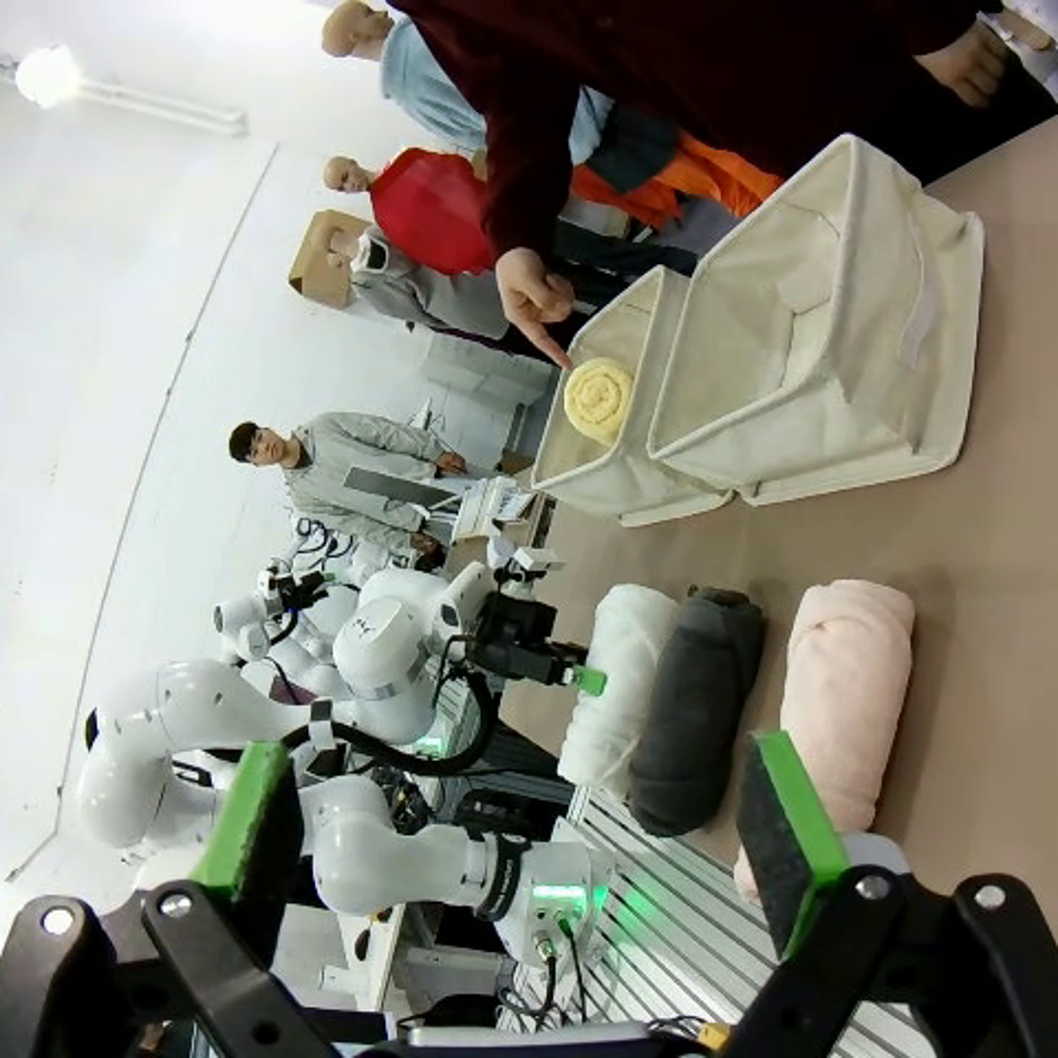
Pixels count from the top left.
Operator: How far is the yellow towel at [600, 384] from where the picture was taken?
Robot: 775 millimeters
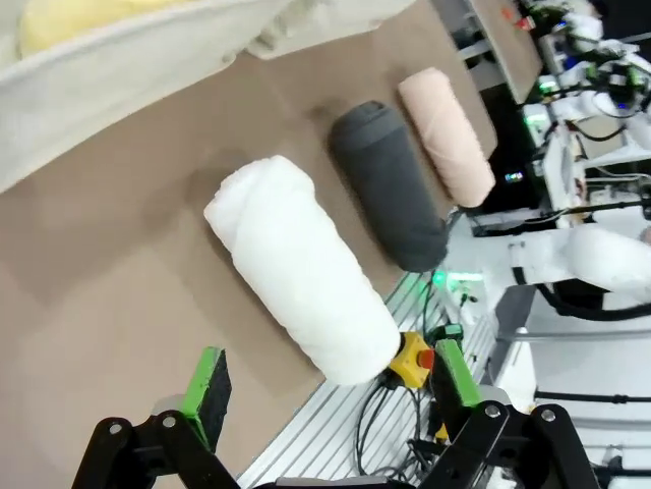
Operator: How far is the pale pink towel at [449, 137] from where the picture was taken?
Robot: 491 millimeters
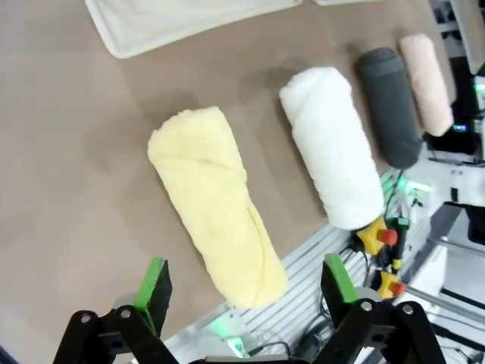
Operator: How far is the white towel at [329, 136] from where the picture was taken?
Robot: 302 millimeters
